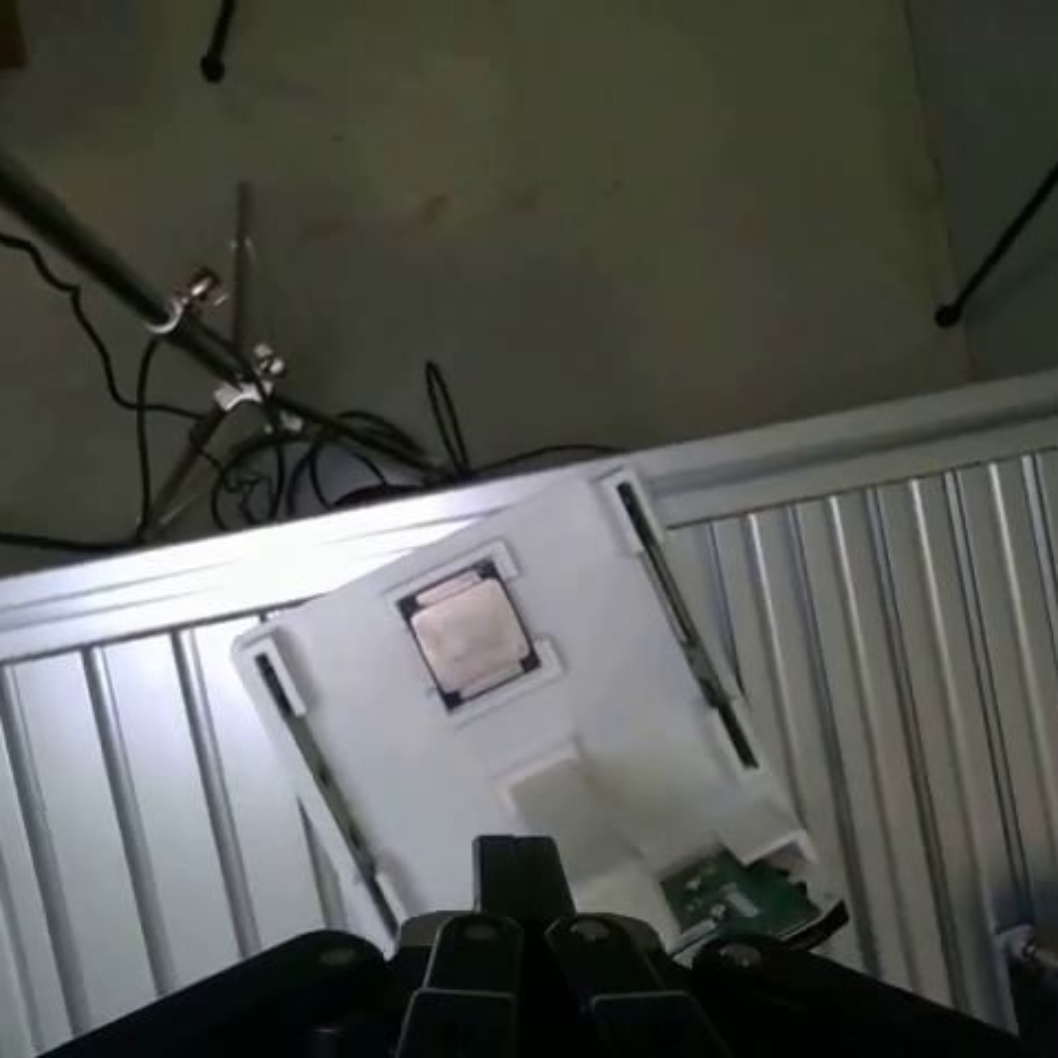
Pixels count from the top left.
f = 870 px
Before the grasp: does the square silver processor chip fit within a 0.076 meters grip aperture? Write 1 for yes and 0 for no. 1
